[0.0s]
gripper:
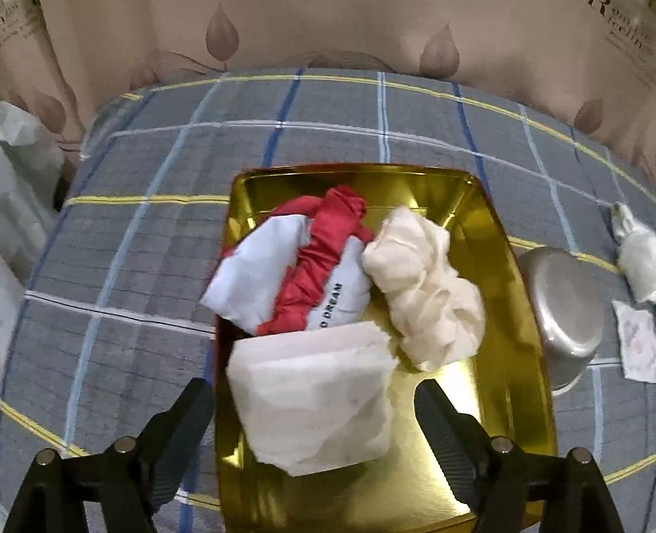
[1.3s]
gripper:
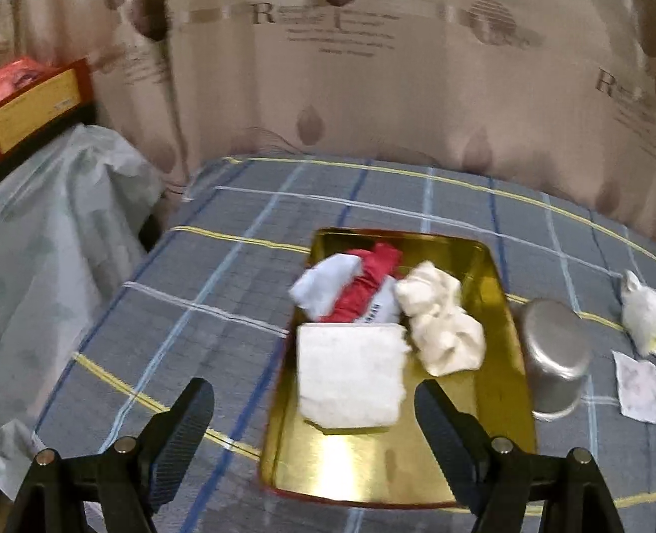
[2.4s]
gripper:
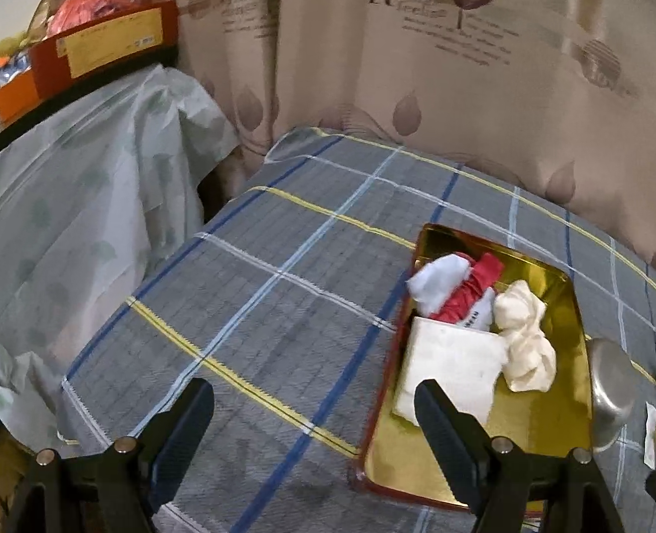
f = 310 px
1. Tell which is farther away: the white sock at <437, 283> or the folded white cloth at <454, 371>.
the white sock
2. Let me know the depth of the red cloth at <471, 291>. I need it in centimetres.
around 23.2 cm
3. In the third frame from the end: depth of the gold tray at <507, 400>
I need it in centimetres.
around 16.2 cm
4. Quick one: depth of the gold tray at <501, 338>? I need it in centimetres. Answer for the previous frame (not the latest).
around 22.5 cm
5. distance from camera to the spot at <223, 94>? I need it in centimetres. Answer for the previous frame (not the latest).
around 45.6 cm
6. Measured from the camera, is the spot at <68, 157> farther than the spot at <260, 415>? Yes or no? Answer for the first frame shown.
yes
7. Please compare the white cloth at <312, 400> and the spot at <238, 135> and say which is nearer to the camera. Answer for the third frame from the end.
the white cloth at <312, 400>
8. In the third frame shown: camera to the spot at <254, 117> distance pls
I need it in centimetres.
around 49.8 cm
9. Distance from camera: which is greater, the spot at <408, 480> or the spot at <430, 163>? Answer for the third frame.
the spot at <430, 163>
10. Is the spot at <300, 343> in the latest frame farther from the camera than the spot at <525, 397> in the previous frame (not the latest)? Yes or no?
yes
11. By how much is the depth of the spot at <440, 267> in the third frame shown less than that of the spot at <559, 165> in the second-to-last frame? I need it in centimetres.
17.4 cm
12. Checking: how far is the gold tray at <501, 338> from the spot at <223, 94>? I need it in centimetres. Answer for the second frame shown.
around 53.7 cm
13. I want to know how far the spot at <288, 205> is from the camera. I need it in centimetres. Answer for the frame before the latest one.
around 41.7 cm
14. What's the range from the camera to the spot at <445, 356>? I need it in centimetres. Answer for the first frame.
around 16.6 cm
